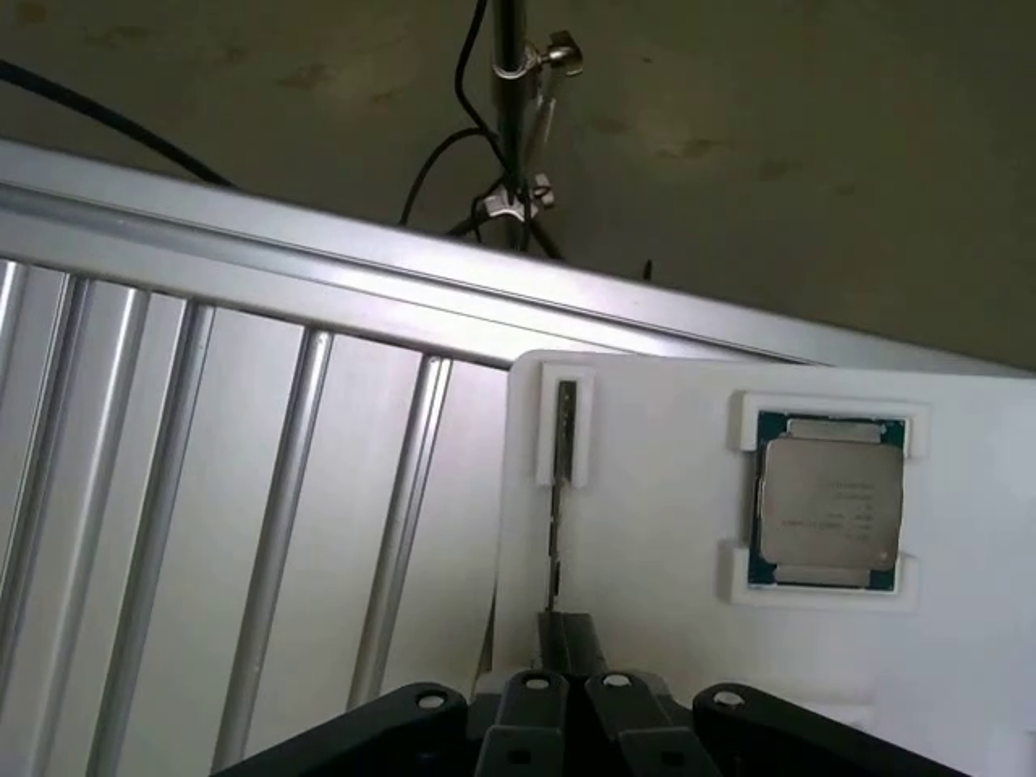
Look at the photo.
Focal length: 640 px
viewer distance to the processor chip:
7 inches.
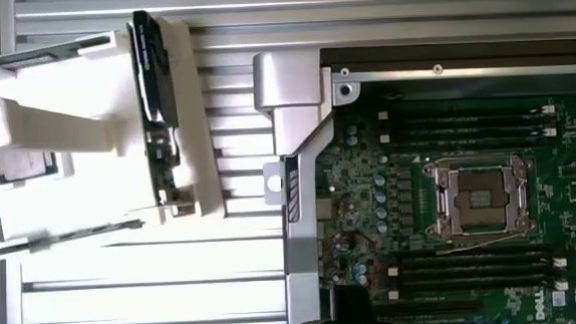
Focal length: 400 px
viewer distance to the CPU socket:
14 inches.
